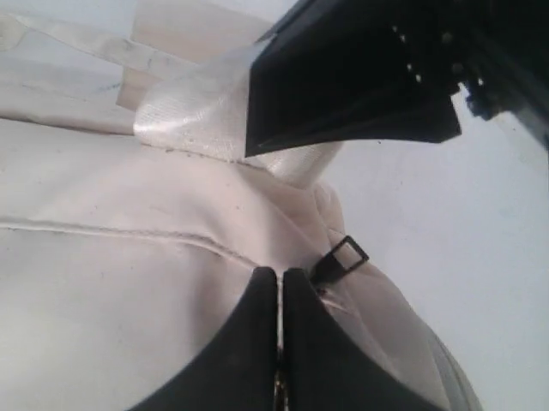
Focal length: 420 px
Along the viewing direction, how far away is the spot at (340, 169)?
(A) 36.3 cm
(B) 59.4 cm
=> A
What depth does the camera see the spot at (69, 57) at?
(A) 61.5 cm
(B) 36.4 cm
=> B
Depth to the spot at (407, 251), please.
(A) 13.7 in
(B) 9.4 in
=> A
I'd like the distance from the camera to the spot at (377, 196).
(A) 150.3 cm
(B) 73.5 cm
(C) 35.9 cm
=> C
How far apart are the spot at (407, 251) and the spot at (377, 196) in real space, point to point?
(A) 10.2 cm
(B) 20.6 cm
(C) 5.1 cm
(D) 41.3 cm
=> C
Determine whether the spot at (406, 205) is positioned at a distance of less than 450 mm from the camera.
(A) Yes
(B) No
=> A
